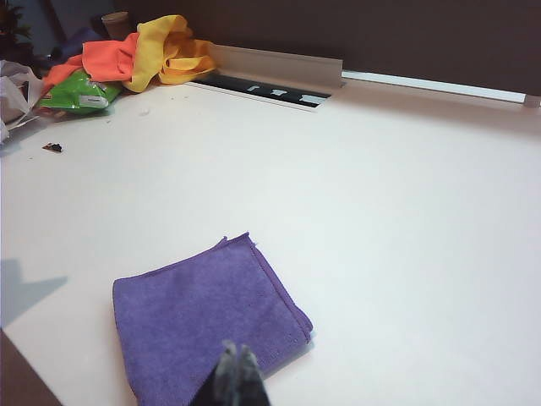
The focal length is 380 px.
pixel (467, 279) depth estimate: 14.6 inches
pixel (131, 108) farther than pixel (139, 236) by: 13.1 inches
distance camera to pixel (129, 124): 29.6 inches
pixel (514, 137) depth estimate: 21.8 inches
